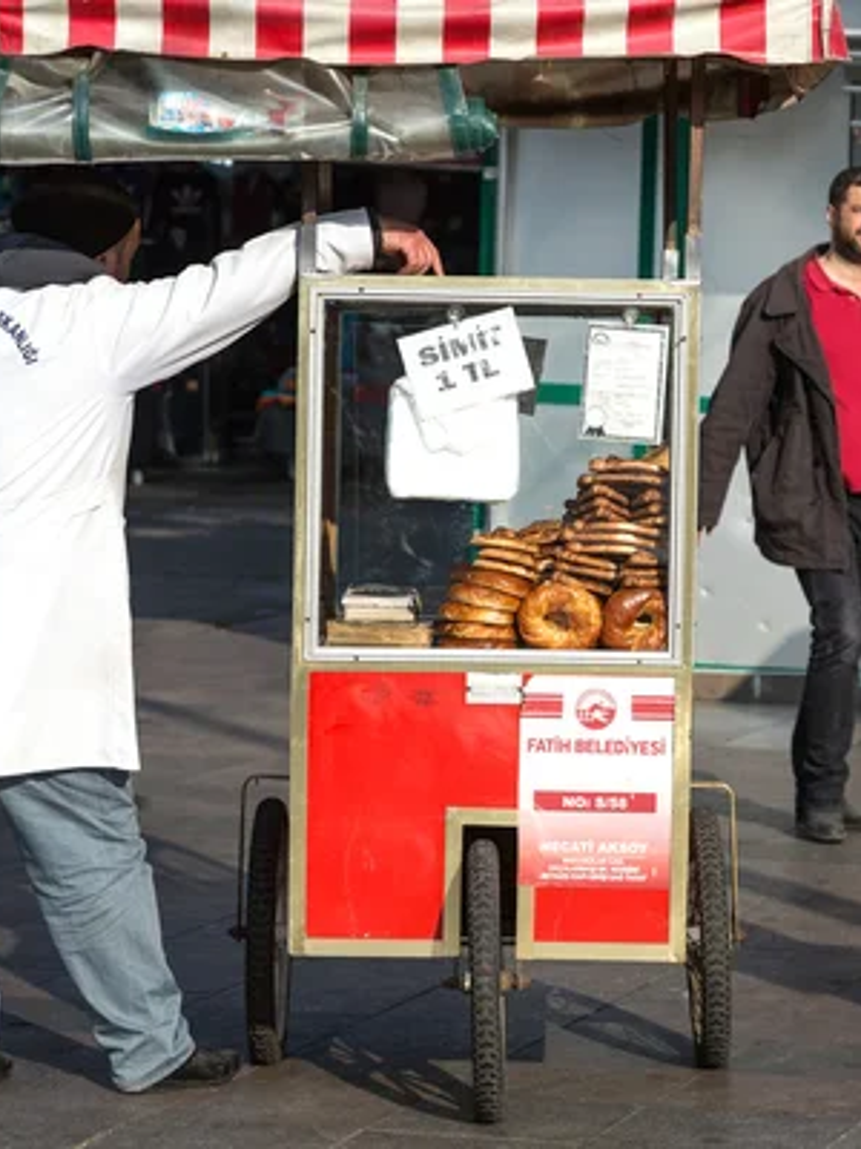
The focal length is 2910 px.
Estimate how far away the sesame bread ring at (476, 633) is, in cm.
623.4
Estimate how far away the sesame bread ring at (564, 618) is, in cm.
620.7
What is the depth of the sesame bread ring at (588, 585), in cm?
628.5
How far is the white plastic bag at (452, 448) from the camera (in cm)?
616.4
